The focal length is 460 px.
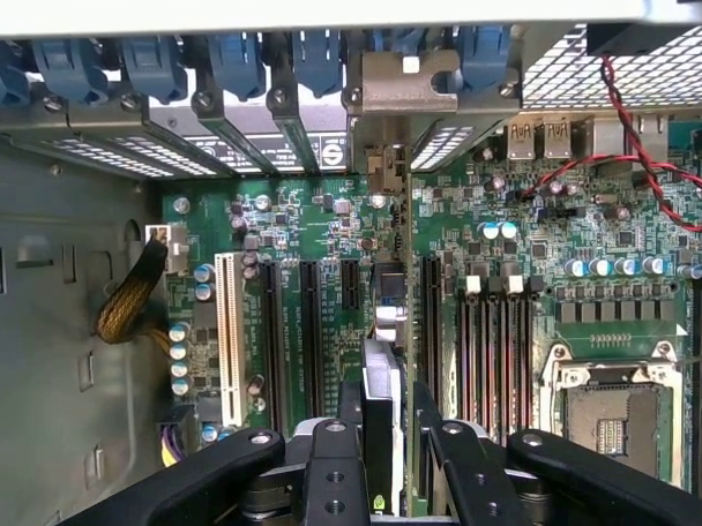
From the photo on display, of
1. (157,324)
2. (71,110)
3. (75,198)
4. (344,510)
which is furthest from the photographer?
(157,324)

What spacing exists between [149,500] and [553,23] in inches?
4.44

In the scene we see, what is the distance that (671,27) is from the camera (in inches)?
3.43

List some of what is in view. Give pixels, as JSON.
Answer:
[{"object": "gpu", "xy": [379, 351]}]

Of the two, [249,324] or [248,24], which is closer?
[248,24]

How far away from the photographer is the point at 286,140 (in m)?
0.155

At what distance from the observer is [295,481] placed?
3.84 inches

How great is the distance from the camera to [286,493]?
9.7 cm

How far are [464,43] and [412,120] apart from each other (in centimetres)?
2.3

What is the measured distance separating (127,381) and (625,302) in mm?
245

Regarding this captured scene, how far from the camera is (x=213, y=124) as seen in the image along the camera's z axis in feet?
0.419

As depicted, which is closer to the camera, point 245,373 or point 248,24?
point 248,24

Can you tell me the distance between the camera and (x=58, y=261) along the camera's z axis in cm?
16.0

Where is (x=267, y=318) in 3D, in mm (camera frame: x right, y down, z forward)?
(-43, 29, 232)

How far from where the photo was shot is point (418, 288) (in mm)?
232

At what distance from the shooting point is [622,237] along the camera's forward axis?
0.233 meters

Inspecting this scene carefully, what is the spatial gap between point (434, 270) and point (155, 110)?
14.9cm

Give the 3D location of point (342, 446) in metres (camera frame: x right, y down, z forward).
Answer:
(-0.002, 0.040, 0.099)
